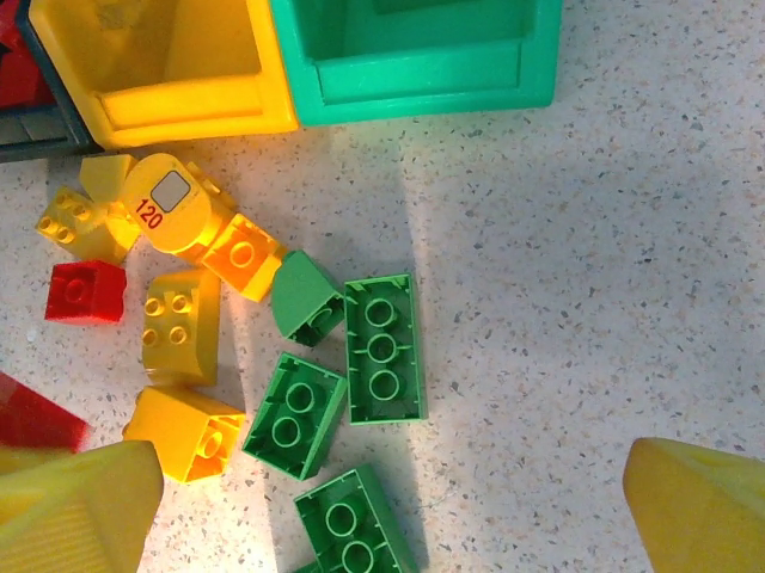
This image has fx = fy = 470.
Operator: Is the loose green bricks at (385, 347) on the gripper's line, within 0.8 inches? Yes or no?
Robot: No.
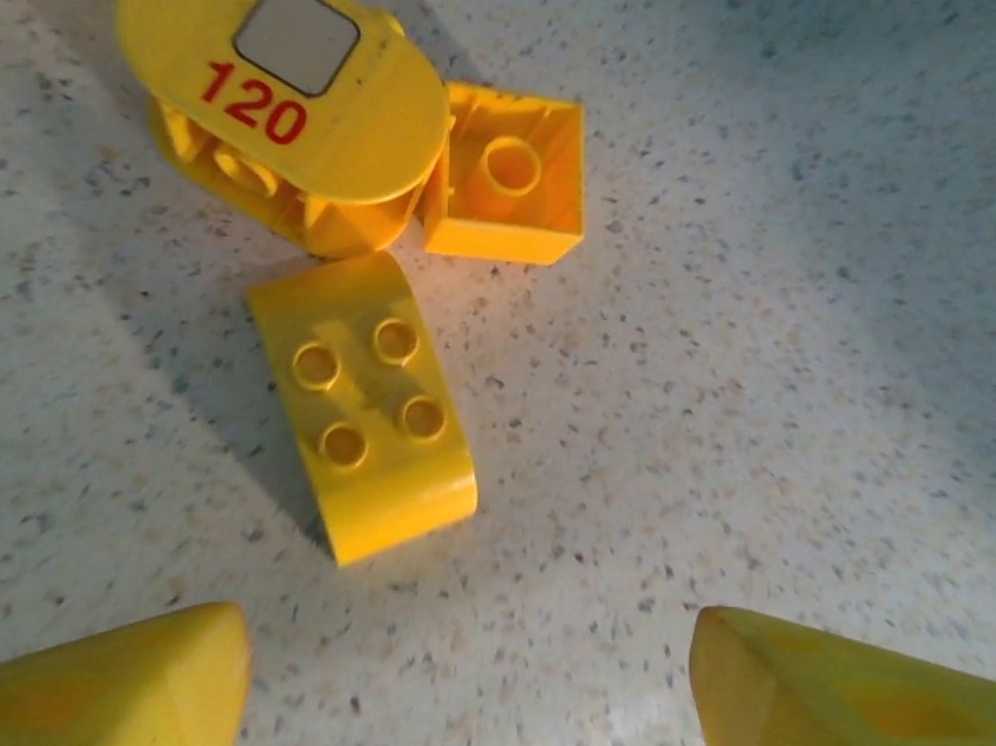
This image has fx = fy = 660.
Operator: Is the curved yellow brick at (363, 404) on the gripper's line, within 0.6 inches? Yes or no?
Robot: No.
